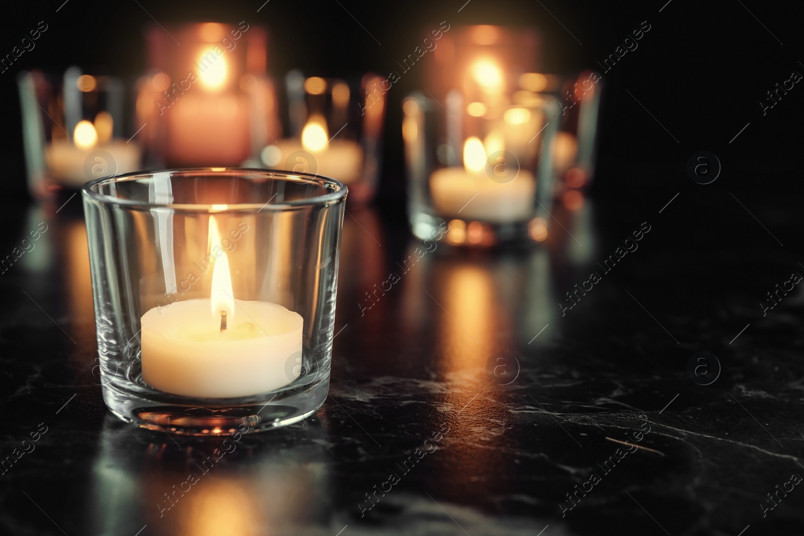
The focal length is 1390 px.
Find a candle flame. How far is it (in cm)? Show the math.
Position in the image: (220, 277)
Edge pixels: (213, 216), (229, 323)
Span in the image = √((229 − 213)² + (323 − 216)²) = 108 px
Real span ≈ 2.6 cm
Distance from the camera = focal length × real span ÷ span in the image = 1390 × 2.6 ÷ 108 = 33.5 cm
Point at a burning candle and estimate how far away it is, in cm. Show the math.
Position in the image: (219, 341)
Edge pixels: (142, 343), (300, 340)
Span in the image = √((300 − 142)² + (343 − 340)²) = 158 px
Real span ≈ 3.8 cm
Distance from the camera = focal length × real span ÷ span in the image = 1390 × 3.8 ÷ 158 = 33.4 cm
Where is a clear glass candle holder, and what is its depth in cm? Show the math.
Position in the image: (215, 296)
Edge pixels: (210, 433), (219, 168)
Span in the image = √((219 − 210)² + (433 − 168)²) = 265 px
Real span ≈ 6.4 cm
Distance from the camera = focal length × real span ÷ span in the image = 1390 × 6.4 ÷ 265 = 33.6 cm
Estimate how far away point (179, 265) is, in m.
0.333
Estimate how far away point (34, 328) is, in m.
0.417
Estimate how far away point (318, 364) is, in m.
0.345
